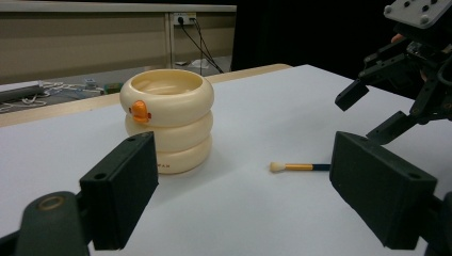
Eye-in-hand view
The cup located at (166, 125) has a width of 9 centimeters.
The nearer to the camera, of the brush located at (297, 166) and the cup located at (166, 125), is the cup.
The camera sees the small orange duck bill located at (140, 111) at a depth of 22 centimeters.
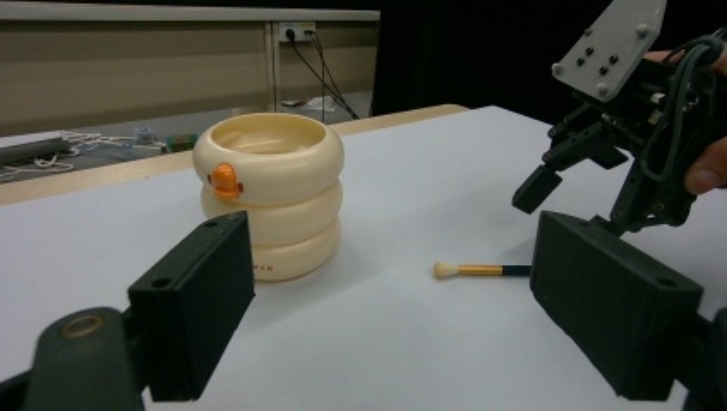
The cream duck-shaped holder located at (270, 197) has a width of 9 centimeters.
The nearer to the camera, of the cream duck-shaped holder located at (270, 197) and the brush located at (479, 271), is the cream duck-shaped holder.
